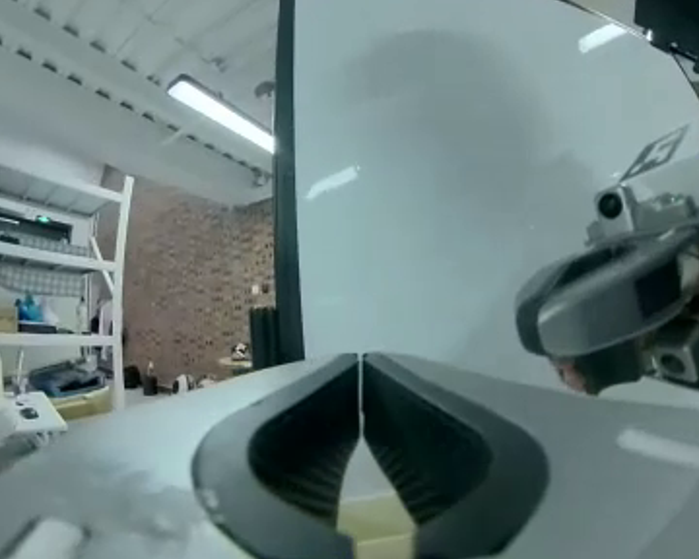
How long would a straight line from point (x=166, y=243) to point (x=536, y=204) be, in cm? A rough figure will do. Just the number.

443

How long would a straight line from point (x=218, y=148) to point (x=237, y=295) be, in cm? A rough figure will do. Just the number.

164

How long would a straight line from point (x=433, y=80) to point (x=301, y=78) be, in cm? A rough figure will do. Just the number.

16

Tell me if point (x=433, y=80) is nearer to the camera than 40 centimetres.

Yes

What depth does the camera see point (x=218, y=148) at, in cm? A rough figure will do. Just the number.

253

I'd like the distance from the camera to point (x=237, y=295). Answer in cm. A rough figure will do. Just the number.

327

